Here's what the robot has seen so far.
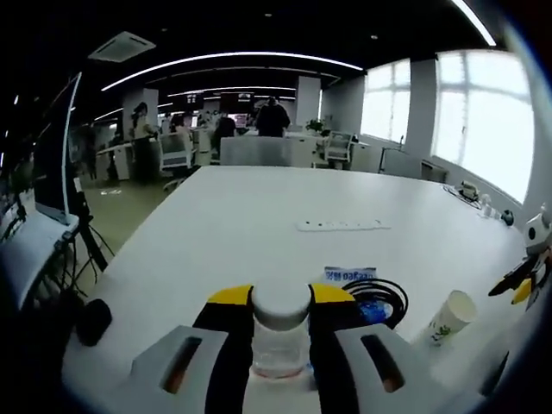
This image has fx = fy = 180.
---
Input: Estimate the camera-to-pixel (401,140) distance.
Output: 261.7 cm
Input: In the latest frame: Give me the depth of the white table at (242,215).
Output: 49.4 cm
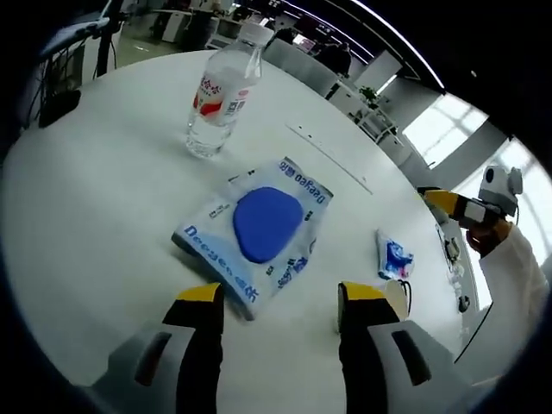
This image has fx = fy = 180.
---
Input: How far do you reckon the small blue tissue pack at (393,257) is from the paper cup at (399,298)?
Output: 16.7 cm
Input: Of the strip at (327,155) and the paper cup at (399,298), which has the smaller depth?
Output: The paper cup
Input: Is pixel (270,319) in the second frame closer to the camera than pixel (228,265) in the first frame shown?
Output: Yes
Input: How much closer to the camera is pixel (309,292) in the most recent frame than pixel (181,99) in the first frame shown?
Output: 251.4 cm
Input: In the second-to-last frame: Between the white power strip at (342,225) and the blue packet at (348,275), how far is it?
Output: 20.3 cm
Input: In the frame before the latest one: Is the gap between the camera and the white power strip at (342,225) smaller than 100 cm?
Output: Yes
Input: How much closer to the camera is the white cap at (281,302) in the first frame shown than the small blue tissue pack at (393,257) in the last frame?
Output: 22.9 cm
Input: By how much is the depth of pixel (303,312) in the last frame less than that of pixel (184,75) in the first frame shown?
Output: 371.2 cm
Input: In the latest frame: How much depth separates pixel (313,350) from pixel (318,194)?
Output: 11.7 cm
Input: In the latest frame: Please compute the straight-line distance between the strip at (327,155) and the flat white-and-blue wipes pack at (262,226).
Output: 28.9 cm
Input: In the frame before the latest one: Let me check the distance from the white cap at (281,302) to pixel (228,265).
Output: 27.3 cm
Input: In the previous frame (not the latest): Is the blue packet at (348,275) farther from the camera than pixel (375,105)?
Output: No
